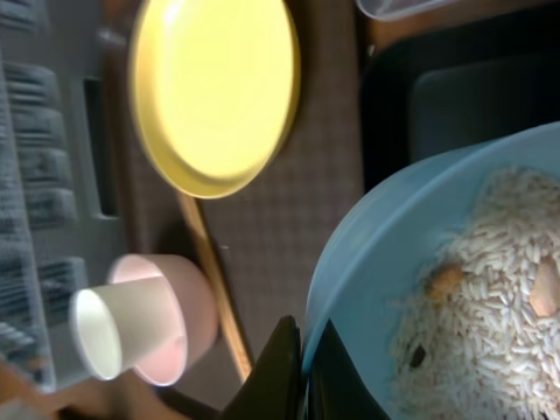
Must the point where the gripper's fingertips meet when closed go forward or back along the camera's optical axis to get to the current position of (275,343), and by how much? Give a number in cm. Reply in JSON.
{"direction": "back", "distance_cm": 1.9}

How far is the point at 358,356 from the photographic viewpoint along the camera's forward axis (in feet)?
0.41

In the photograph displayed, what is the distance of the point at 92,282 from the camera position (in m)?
0.40

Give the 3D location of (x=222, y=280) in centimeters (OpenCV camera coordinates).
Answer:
(-5.0, 6.2, 33.4)

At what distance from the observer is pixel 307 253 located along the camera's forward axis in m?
0.27

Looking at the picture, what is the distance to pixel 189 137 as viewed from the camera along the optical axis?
0.33m

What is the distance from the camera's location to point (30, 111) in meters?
0.37

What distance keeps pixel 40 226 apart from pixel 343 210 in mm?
297

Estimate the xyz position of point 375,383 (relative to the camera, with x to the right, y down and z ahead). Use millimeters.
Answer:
(33, 60, 128)

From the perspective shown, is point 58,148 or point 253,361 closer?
point 253,361

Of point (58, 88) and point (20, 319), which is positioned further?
point (20, 319)

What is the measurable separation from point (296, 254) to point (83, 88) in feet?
0.96

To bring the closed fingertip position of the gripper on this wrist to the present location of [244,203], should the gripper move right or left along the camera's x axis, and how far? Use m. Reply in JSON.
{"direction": "left", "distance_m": 0.033}

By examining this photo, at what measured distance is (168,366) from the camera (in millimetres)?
354

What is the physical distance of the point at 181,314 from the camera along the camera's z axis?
309mm

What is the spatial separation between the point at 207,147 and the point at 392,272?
0.755 ft

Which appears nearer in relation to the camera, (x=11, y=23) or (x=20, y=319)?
(x=11, y=23)

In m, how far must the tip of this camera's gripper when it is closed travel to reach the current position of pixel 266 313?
0.22

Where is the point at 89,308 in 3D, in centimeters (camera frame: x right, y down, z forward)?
(-15.7, 8.2, 32.1)

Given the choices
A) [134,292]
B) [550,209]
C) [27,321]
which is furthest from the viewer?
[27,321]

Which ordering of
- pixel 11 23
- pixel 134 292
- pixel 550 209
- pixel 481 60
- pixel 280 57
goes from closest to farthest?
pixel 550 209, pixel 481 60, pixel 280 57, pixel 134 292, pixel 11 23

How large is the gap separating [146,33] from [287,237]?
0.700 feet

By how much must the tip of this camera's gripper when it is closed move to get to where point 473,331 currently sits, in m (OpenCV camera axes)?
(0.063, 0.008, 0.034)

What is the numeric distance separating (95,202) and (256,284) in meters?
0.21

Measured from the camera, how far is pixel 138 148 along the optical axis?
39.1cm

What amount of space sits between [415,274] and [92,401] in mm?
621

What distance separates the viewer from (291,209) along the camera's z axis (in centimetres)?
27.5
